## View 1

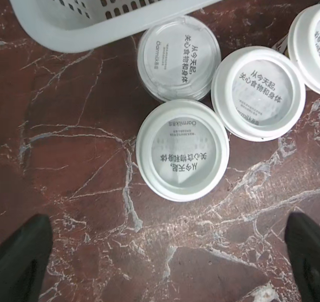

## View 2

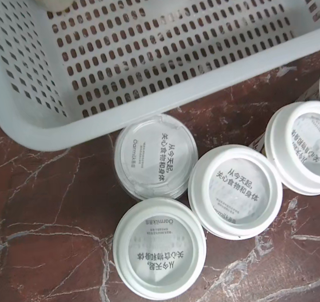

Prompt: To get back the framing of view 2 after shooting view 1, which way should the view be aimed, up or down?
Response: up

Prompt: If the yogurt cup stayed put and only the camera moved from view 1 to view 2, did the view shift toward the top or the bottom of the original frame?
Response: the top

